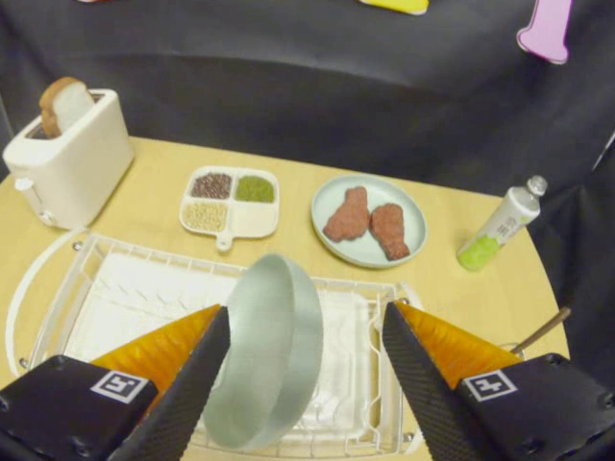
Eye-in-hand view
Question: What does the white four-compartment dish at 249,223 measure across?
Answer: 160 mm

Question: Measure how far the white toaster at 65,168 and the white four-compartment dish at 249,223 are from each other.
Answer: 290 mm

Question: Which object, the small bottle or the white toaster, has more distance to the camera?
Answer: the small bottle

